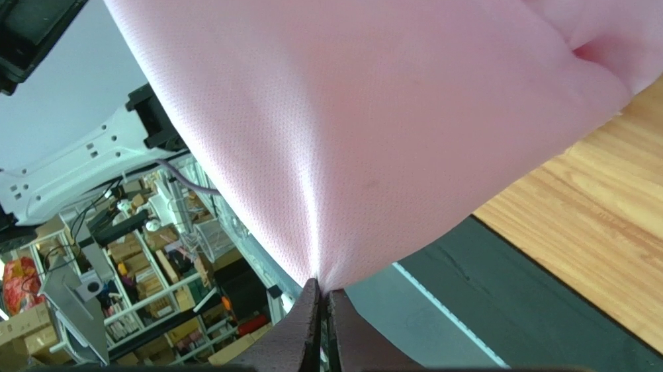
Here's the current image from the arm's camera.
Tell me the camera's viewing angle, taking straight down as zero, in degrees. 63 degrees
